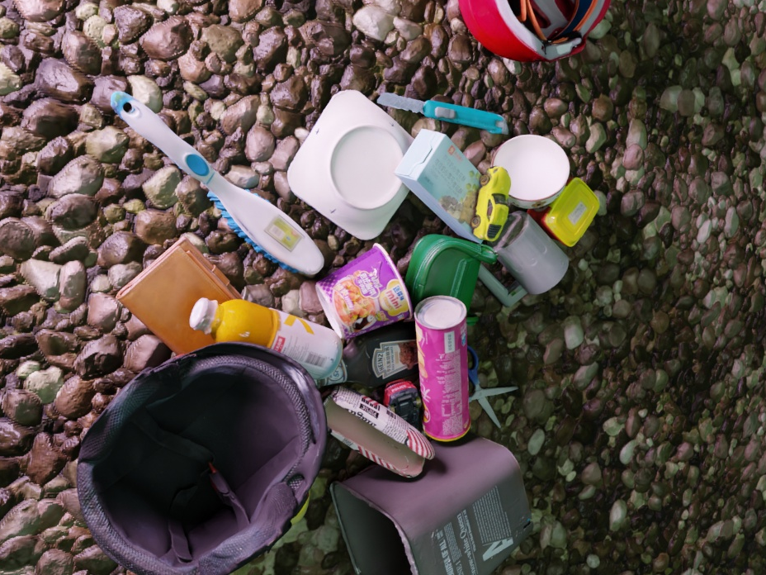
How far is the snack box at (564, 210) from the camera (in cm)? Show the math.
Edge pixels: (546, 233), (593, 191)
Physical size ≈ 9.6 cm
Apparent size = √((593 − 546)² + (233 − 191)²) = 63 px
Focal length ≈ 760 px
Distance from the camera = focal length × physical size ÷ apparent size = 760 × 9.6 ÷ 63 = 115.8 cm
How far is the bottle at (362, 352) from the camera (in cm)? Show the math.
Edge pixels: (317, 381), (416, 347)
Physical size ≈ 14.4 cm
Apparent size = √((416 − 317)² + (381 − 347)²) = 105 px
Distance from the camera = focal length × physical size ÷ apparent size = 760 × 14.4 ÷ 105 = 104.2 cm
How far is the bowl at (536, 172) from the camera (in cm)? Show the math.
Edge pixels: (492, 165), (570, 165)
Physical size ≈ 11.6 cm
Apparent size = 570 − 492 = 78 px
Distance from the camera = focal length × physical size ÷ apparent size = 760 × 11.6 ÷ 78 = 113.0 cm
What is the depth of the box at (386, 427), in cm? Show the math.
Edge pixels: (327, 397), (431, 459)
Physical size ≈ 16.0 cm
Apparent size = √((431 − 327)² + (459 − 397)²) = 121 px
Distance from the camera = focal length × physical size ÷ apparent size = 760 × 16.0 ÷ 121 = 100.5 cm
